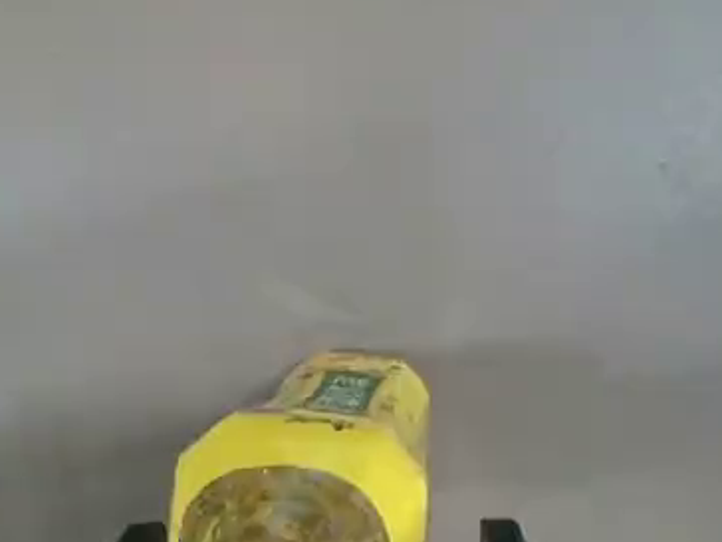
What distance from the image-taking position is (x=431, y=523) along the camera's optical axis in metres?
0.336

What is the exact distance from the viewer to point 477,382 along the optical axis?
13.22 inches

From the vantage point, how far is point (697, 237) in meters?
0.328

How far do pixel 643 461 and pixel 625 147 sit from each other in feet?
0.446

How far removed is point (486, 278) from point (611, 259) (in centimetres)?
5.5

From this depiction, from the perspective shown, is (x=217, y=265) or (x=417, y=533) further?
(x=217, y=265)

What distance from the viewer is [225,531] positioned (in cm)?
15.6

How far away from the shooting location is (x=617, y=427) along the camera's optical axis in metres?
0.331

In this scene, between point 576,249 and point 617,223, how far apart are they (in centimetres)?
2.1

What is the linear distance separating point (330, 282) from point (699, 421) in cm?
17.1

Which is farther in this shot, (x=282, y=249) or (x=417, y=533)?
(x=282, y=249)

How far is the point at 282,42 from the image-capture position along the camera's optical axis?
1.124 feet

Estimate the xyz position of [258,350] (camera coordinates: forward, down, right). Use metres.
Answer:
(0.344, 0.035, -0.045)

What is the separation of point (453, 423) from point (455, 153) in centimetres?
11.8

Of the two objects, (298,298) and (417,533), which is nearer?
(417,533)

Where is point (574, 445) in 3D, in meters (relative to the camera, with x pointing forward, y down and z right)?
(0.332, 0.076, 0.093)

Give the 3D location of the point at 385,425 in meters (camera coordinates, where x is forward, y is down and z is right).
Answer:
(0.213, 0.043, 0.007)

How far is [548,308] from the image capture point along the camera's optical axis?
33.3cm

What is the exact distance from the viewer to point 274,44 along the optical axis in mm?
343

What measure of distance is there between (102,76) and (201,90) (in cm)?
4.7

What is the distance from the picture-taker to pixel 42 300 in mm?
354
